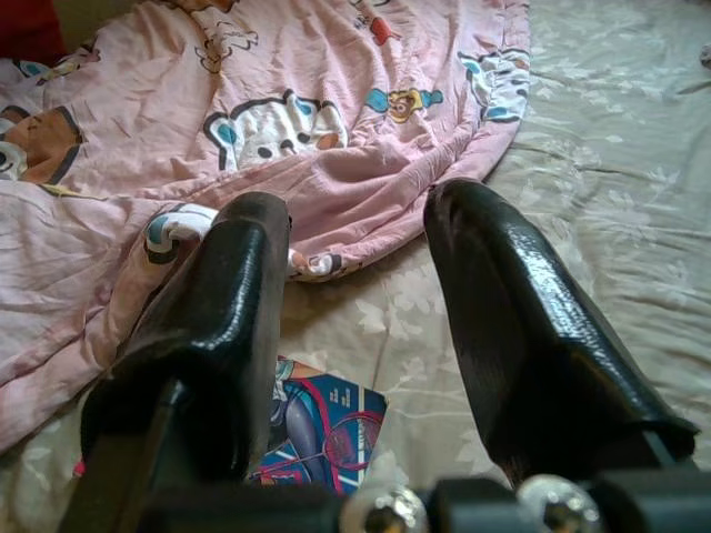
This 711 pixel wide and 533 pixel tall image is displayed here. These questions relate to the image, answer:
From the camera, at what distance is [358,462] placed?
1.130ft

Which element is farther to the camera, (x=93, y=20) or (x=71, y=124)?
(x=93, y=20)

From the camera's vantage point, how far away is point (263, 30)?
717 millimetres

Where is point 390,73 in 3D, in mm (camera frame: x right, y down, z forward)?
(53, -278, 656)

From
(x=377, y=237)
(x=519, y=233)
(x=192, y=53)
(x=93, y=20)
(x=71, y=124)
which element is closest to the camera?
(x=519, y=233)

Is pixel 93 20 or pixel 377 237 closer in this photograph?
pixel 377 237

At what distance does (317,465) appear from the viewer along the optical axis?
0.34 metres

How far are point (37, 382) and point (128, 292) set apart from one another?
0.10 meters

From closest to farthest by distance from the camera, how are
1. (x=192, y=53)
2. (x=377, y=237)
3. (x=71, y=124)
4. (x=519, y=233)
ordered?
1. (x=519, y=233)
2. (x=377, y=237)
3. (x=71, y=124)
4. (x=192, y=53)

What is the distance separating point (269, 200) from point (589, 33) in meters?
0.94

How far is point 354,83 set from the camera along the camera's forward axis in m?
0.64

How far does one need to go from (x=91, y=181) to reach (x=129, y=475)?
0.53 meters

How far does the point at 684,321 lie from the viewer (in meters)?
0.45

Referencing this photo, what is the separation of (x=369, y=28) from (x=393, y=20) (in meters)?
0.06

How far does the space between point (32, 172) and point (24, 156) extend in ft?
0.12

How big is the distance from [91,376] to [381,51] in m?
0.59

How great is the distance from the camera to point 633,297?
468 millimetres

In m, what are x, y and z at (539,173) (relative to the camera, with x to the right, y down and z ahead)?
(0.238, -0.115, 0.575)

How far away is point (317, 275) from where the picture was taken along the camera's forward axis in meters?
0.41

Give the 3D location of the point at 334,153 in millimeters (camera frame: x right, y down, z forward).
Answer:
(-21, -117, 482)

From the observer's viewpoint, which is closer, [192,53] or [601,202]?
[601,202]

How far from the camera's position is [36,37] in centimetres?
71.5

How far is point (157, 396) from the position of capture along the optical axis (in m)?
0.06
